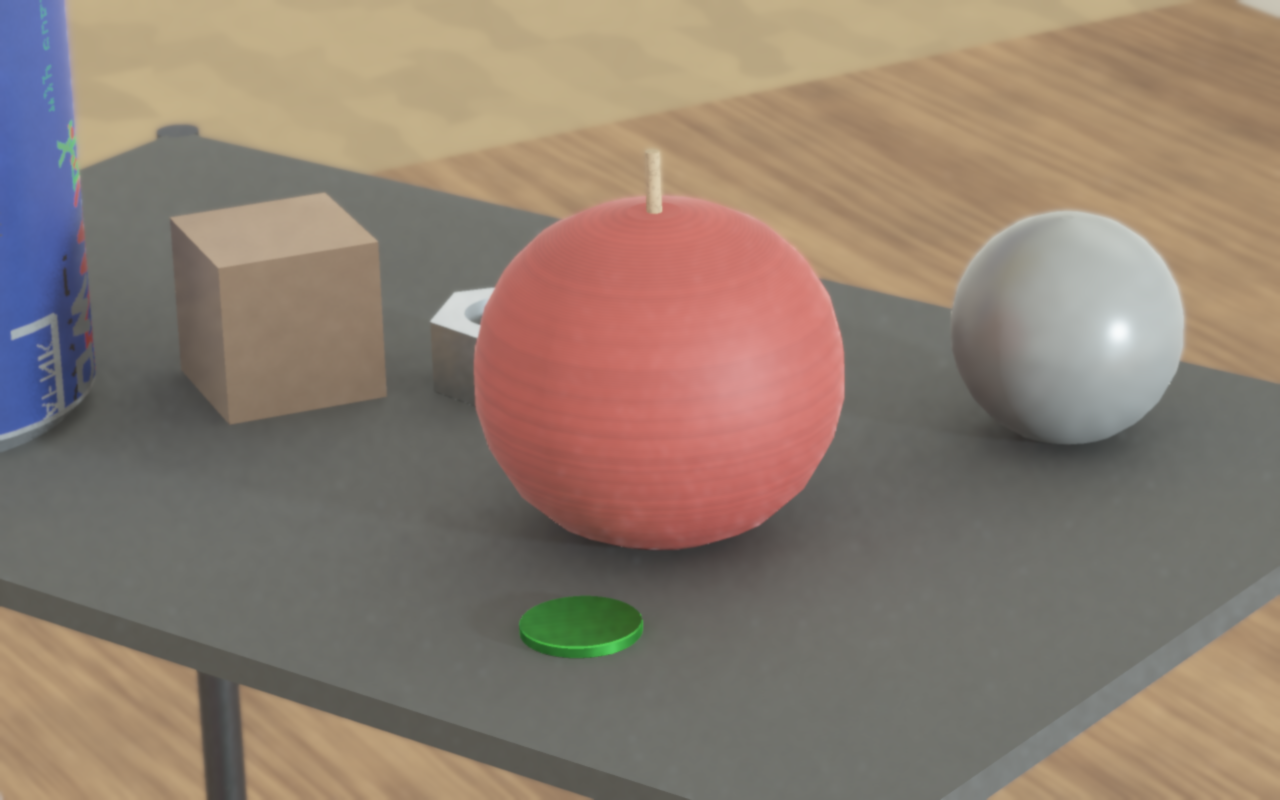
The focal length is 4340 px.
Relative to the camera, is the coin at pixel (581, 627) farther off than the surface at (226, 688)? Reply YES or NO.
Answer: NO
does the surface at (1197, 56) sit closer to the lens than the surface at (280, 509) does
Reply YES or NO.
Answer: NO
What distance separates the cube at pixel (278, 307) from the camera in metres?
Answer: The camera depth at the cube at pixel (278, 307) is 0.760 m.
